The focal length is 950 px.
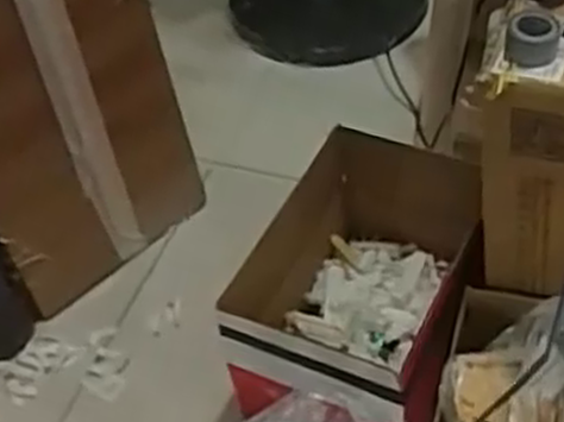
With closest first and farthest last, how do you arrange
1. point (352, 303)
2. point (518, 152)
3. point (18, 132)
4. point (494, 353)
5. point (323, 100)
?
point (518, 152)
point (494, 353)
point (18, 132)
point (352, 303)
point (323, 100)

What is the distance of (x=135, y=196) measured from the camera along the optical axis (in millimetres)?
1491

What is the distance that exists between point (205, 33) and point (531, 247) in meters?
1.026

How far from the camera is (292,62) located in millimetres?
1848

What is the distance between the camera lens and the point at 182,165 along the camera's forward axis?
147.9 cm

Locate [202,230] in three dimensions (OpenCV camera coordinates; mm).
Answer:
(-130, 30, 1606)

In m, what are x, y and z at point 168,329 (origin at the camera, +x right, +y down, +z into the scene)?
(-0.167, 0.175, 1.458)

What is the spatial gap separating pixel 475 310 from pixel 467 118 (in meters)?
0.450

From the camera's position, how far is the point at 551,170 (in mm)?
987

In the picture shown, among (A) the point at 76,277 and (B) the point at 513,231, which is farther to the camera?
(A) the point at 76,277

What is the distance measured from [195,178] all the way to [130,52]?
24.8 cm

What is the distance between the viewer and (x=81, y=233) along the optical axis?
4.810 feet

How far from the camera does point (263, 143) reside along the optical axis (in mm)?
1878

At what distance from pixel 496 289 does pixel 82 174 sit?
61.6 centimetres

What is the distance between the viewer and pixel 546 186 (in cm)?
100.8

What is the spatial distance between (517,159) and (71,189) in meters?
0.672

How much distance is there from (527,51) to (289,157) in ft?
3.140

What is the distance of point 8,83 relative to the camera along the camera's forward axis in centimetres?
122.3

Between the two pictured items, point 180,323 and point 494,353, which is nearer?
point 494,353

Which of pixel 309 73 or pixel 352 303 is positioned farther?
pixel 309 73

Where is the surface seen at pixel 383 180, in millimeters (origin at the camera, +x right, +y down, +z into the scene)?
(146, -44, 1352)

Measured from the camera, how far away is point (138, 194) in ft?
4.890

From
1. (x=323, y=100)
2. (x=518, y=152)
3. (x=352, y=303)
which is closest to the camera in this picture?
(x=518, y=152)
